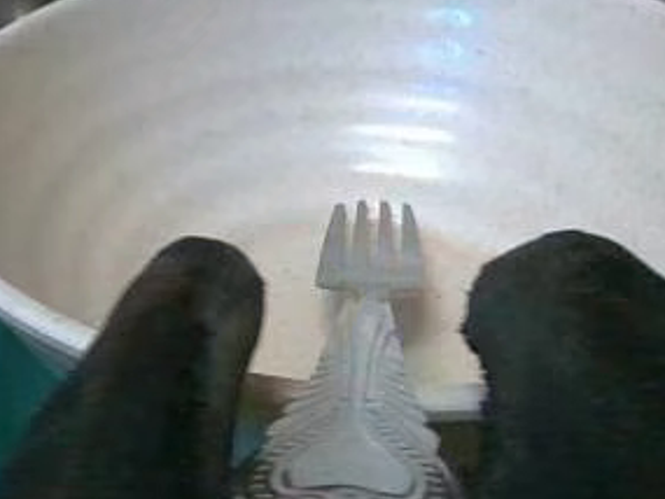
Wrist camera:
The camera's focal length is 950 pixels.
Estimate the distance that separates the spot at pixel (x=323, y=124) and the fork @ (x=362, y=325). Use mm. roughly 112 mm
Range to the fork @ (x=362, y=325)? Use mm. Roughly 131 mm from the viewpoint.
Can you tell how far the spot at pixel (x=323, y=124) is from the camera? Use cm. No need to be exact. Around 23 cm.
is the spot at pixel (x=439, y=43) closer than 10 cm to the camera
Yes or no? no
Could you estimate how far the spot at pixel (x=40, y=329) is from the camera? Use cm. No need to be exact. It's 12 cm away.
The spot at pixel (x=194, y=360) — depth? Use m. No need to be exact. About 0.08 m.
